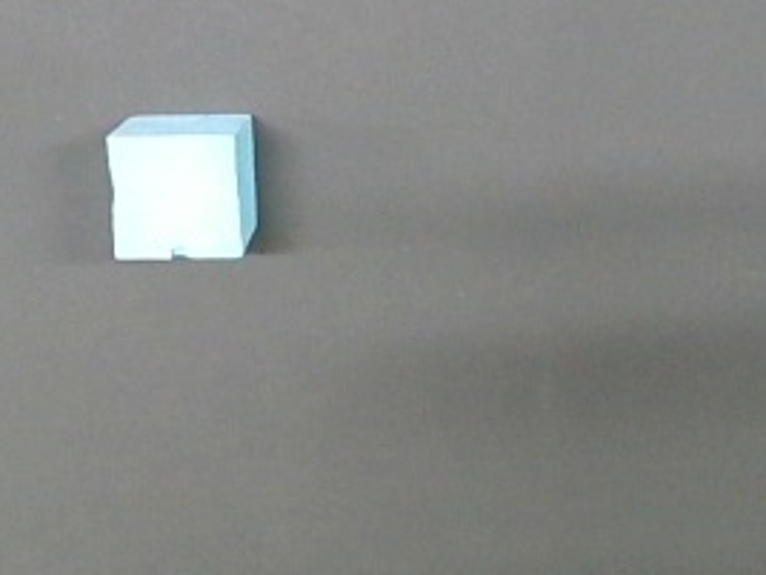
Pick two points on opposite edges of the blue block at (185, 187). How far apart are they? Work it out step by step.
True span ≈ 6.3 cm
Edges: (115, 187), (252, 187)
Apparent span = 252 − 115 = 137 px
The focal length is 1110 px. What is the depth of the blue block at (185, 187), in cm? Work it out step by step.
Distance = focal length × true span ÷ apparent span = 1110 × 6.3 ÷ 137 = 51.0 cm
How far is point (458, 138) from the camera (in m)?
0.57
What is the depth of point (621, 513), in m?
0.62
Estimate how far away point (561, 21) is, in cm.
55.0
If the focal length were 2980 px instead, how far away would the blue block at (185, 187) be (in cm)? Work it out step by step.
Distance = focal length × true span ÷ apparent span = 2980 × 6.3 ÷ 137 = 137.0 cm
